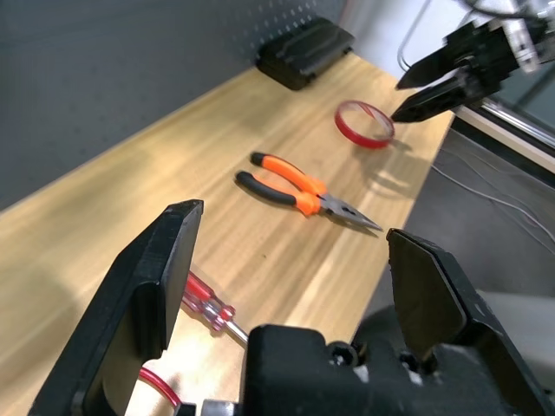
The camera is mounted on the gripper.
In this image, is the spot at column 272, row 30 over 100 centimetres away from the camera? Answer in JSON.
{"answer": false}

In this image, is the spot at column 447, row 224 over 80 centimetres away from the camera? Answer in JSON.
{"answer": true}

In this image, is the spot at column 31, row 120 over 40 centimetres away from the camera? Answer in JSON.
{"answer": false}

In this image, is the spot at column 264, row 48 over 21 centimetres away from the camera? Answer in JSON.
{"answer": true}

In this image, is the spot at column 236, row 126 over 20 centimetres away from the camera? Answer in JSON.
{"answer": true}

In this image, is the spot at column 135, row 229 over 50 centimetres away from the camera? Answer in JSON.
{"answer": false}

